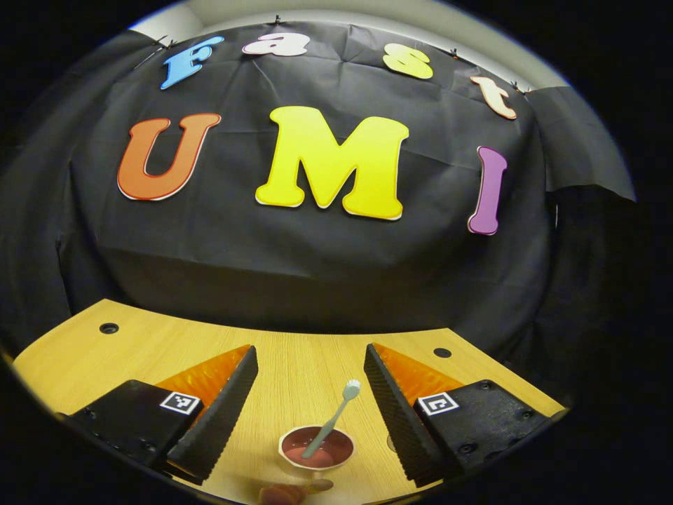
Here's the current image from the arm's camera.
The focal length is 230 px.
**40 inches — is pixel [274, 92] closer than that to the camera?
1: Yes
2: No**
1

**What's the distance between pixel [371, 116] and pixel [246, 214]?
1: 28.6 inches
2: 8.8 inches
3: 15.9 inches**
3

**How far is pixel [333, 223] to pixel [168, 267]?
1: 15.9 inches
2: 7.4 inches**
1

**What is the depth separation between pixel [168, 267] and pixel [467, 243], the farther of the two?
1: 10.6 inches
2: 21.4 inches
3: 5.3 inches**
3

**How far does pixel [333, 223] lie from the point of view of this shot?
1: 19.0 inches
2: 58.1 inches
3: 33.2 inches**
1

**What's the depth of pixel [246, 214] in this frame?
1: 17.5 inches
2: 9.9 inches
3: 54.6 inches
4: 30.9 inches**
1

